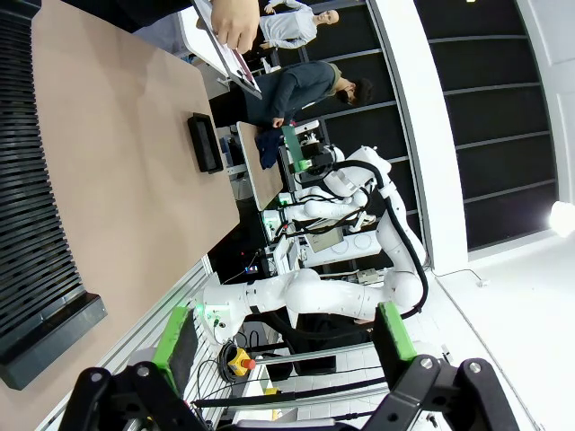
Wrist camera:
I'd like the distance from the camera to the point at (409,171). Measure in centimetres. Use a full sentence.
The point at (409,171) has a depth from the camera of 468.5 cm.
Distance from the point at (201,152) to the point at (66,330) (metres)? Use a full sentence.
From the point at (66,330) to the point at (201,152) it is 0.693 m.
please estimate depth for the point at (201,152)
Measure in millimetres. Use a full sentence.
The distance from the camera to the point at (201,152) is 909 mm.
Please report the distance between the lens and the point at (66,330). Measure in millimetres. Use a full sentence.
Along the camera's viewing axis, the point at (66,330) is 296 mm out.
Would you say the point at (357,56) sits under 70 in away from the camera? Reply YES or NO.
NO
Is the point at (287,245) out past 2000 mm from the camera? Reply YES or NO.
YES
